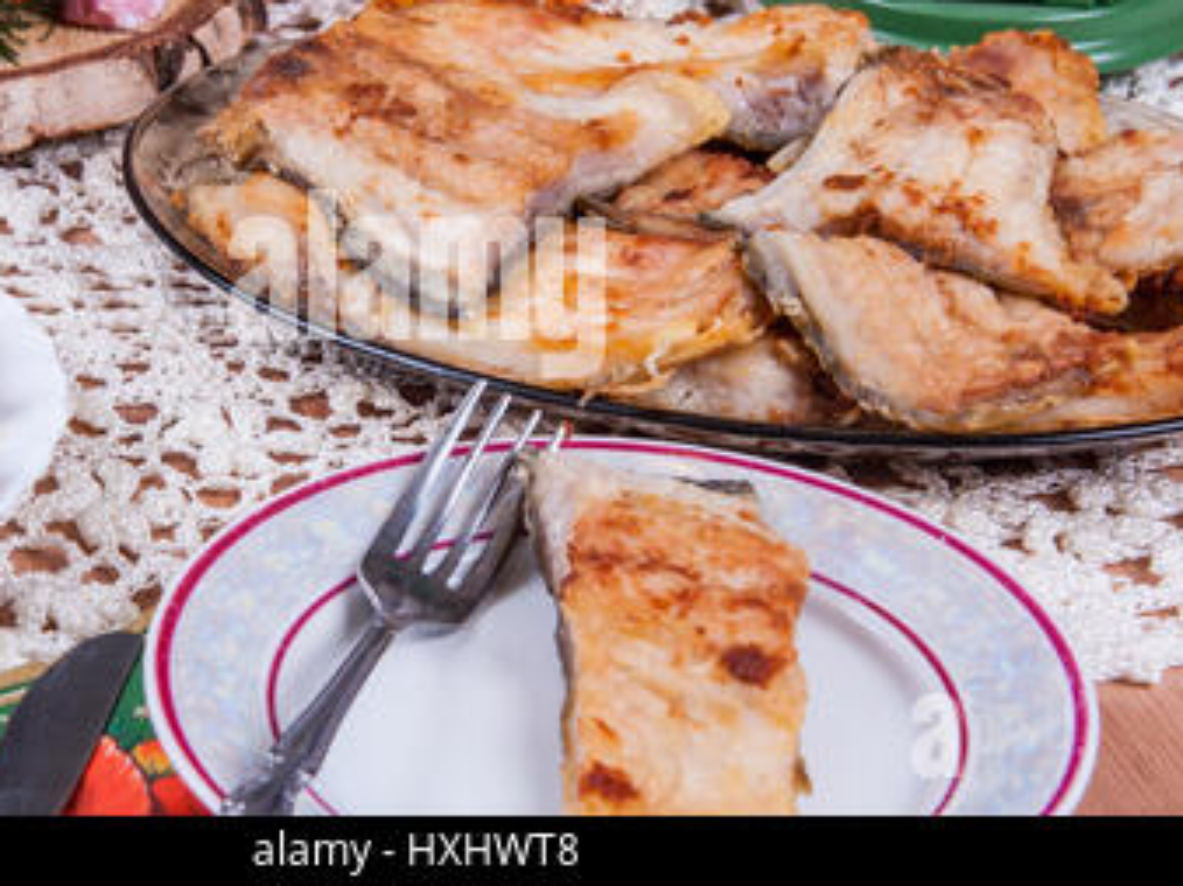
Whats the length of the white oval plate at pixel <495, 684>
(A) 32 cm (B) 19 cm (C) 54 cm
B
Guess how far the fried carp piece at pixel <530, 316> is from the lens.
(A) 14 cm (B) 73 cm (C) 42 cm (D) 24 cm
B
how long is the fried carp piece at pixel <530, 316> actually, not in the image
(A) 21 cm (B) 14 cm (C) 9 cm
B
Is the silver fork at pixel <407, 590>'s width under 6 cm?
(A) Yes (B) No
A
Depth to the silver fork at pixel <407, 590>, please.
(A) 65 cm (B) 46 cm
A
